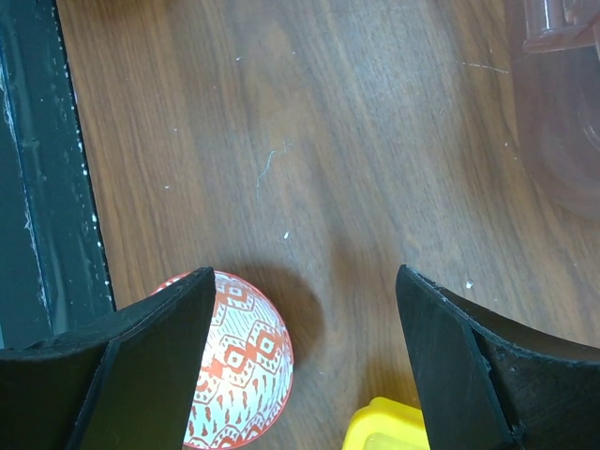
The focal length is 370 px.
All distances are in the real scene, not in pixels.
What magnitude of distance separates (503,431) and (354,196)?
222mm

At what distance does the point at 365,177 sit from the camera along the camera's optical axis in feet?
0.923

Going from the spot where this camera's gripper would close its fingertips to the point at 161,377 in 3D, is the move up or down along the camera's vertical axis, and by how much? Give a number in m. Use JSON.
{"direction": "down", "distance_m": 0.020}

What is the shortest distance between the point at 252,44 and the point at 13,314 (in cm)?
31.6

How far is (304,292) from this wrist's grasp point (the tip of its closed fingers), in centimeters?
14.1

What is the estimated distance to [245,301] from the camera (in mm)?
271

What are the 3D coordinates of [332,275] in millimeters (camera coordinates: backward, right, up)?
(-284, 19, -34)

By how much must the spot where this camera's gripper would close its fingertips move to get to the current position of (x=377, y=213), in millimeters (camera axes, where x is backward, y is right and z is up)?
(-130, 54, 31)

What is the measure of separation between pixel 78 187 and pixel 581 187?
40.0 centimetres

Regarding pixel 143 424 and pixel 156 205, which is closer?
pixel 143 424

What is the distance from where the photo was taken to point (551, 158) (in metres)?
0.258

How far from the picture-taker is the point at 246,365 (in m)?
0.280

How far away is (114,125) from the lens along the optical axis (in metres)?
0.320

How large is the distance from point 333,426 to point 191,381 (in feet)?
0.651

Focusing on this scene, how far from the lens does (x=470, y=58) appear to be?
0.270m

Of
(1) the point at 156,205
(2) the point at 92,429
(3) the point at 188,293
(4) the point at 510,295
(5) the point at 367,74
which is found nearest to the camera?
(2) the point at 92,429

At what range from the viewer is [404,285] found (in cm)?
13.5

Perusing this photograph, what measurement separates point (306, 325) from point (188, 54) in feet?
0.803

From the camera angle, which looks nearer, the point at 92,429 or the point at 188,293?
the point at 92,429

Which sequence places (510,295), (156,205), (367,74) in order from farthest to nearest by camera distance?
(156,205), (367,74), (510,295)

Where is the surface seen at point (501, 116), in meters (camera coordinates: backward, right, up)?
(-0.265, 0.141, 0.083)

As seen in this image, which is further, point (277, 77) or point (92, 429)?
point (277, 77)

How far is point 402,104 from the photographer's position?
10.94 inches

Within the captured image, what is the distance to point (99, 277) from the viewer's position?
317mm

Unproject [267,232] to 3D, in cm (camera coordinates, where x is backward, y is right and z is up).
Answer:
(-29.4, -3.2, -0.2)

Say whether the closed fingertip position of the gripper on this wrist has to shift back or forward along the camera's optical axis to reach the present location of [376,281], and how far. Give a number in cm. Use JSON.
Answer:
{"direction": "forward", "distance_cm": 12.9}

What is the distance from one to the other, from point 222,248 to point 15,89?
0.248 m
